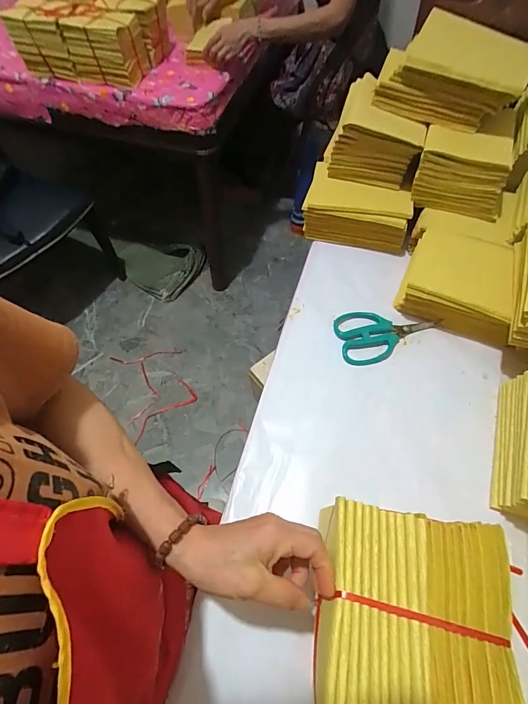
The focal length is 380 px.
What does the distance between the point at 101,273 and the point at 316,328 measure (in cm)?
169.4

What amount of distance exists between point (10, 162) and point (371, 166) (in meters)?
1.692

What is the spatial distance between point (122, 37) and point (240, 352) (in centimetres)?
105.9

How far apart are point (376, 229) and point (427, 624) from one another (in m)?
0.514

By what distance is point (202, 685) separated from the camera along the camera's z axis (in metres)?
0.347

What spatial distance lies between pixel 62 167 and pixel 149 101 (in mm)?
846

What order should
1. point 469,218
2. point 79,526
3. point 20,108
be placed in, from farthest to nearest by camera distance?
point 20,108, point 469,218, point 79,526

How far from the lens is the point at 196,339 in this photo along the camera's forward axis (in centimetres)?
160.9

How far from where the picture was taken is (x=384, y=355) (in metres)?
0.532

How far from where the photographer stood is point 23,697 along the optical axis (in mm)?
159

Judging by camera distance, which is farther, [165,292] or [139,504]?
[165,292]

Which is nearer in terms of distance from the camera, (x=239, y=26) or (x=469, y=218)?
(x=469, y=218)

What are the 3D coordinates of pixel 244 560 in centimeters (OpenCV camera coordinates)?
(-1.4, 15.4, 28.0)

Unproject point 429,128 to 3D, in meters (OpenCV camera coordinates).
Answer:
(0.253, -0.341, 0.577)

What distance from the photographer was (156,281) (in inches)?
70.77

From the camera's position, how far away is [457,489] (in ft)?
1.441

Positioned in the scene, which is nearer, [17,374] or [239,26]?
[17,374]

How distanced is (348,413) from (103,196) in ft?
5.717

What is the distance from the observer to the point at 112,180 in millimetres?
1746

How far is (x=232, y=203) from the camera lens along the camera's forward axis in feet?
6.253

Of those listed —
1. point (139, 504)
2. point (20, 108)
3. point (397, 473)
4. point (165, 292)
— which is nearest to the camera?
point (139, 504)

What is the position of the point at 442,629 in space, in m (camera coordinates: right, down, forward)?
(0.130, 0.203, 0.275)

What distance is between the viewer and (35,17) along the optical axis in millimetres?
991
